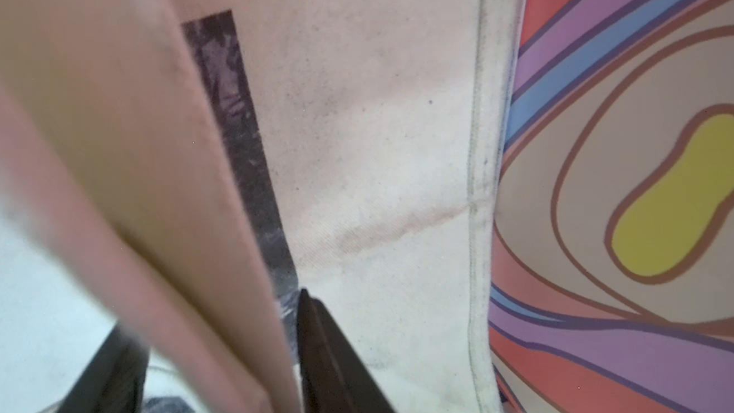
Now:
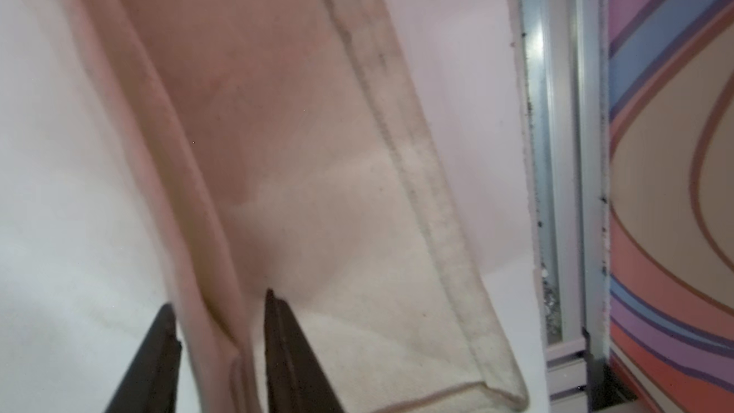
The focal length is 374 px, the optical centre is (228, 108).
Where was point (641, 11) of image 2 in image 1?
[535, 72]
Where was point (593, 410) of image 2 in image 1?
hidden
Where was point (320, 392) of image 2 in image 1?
on the gripper
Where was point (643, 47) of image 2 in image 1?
[532, 98]
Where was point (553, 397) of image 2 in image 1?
hidden
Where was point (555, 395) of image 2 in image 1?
hidden
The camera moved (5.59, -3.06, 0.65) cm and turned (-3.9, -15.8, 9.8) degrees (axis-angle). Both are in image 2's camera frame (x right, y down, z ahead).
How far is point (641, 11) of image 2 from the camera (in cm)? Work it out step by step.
Match in image 1: (535, 72)
Lens distortion: small
Without the rotation = (535, 72) rotated by (3.9, 15.8, -9.8) degrees = (754, -54)
Disparity in x = 754 - 641 = 113 px
Pixels from centre = 754 - 228 = 526 px
Depth = (focal length * move right - pixels from centre * move ahead) / disparity = (374 * 5.59 - 526 * 0.65) / 113 = (2090.66 - 341.9) / 113 = 1748.76 / 113 = 15.5 cm
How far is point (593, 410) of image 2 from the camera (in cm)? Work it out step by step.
Match in image 1: hidden, so can't triangulate
Depth by eye ~ 23.9 cm
